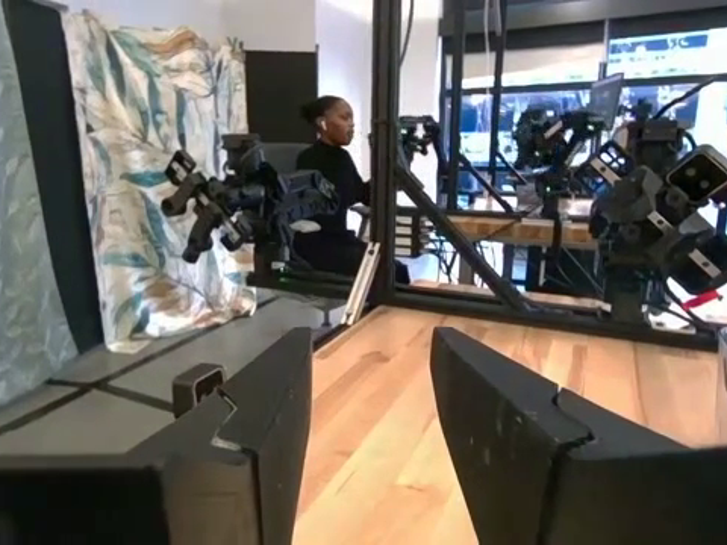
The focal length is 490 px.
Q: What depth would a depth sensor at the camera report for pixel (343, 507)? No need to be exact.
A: 37 cm
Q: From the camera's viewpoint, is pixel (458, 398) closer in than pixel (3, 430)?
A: yep
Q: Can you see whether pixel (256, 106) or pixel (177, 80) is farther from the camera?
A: pixel (256, 106)
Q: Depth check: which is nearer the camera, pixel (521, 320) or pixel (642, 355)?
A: pixel (642, 355)
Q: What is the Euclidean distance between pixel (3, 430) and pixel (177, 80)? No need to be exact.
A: 178 cm
